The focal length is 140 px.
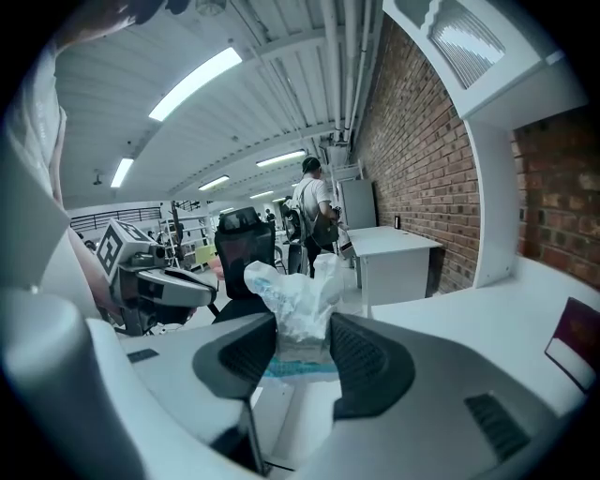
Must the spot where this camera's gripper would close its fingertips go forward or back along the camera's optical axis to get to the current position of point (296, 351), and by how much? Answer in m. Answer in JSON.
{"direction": "back", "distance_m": 0.021}

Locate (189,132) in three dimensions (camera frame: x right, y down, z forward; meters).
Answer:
(-1.970, -1.906, 1.696)

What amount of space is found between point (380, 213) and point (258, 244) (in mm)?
2017

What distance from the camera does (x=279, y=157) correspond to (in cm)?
303.3

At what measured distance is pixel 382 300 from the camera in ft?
3.02

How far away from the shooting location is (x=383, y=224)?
2048mm

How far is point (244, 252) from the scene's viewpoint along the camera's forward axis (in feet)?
3.51

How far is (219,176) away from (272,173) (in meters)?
1.58

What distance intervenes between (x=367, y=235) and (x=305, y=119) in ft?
8.46

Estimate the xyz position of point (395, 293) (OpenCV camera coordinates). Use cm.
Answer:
(66.9, 37.8, 88.6)

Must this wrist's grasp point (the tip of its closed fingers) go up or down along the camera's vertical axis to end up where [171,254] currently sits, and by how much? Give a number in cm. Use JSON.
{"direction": "down", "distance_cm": 30.8}

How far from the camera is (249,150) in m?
2.86

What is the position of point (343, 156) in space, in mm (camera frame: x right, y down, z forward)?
(1119, -2361, 3460)

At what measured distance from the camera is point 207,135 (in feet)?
6.48

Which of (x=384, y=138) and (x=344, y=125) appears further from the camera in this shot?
(x=344, y=125)

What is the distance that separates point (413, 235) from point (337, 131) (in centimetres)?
234.4

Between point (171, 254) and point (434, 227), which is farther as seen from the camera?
point (171, 254)

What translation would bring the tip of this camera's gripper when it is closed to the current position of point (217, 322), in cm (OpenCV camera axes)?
(-56.2, 47.9, 67.2)

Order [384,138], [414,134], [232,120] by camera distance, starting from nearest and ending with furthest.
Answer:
[414,134], [384,138], [232,120]

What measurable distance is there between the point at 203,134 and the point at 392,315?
133.20 inches

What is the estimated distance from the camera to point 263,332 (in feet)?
0.25

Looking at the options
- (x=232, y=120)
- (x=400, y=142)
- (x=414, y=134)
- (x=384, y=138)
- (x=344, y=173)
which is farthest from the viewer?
(x=344, y=173)

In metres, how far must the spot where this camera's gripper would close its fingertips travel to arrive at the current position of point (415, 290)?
1.15

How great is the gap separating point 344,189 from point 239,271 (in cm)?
199.7

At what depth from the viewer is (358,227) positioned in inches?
90.60

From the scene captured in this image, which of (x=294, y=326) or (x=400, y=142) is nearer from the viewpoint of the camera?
(x=294, y=326)

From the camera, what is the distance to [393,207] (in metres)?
1.58
